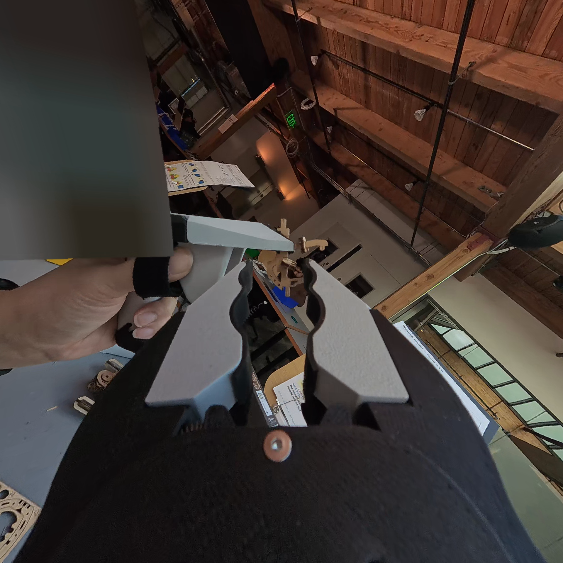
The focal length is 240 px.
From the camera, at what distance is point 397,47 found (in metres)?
2.354

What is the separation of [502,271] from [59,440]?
15.713ft

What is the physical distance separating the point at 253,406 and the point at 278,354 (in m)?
2.742

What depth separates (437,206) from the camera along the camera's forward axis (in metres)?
3.865

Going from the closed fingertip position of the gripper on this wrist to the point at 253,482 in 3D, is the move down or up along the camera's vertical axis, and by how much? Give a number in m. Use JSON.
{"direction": "down", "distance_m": 0.051}

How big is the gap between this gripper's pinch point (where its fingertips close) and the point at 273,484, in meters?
0.120

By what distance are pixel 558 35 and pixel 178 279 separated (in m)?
2.984

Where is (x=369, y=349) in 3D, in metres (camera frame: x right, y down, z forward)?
(0.029, 0.022, 0.077)

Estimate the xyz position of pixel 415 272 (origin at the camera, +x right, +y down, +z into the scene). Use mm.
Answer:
(2563, -171, 4523)

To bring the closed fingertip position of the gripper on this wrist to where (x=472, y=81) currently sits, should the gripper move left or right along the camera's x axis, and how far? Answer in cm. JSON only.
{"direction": "right", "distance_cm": 160.1}

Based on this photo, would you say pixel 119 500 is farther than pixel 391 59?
No

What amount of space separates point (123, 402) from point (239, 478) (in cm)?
3.8

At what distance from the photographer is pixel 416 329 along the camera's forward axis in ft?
14.220

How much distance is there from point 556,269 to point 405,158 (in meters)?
2.245

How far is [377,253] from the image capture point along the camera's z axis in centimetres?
493.5

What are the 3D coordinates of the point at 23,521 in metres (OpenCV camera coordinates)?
(-0.257, 0.239, 0.235)

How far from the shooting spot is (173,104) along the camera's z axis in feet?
15.355

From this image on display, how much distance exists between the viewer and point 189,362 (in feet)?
0.239

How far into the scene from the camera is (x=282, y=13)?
3.916m

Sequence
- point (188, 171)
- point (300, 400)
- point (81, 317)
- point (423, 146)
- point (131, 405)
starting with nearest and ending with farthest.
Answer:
point (131, 405) → point (81, 317) → point (300, 400) → point (188, 171) → point (423, 146)

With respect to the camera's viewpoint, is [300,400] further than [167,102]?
No

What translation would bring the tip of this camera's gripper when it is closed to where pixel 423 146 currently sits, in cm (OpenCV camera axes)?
(192.3, -182.0, 304.7)

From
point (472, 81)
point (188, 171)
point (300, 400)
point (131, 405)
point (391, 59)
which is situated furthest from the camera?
point (391, 59)

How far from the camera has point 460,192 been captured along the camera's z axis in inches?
113.02

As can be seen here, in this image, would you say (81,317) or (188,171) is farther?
(188,171)

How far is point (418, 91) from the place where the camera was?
280.0 cm

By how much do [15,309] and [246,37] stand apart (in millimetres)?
5674
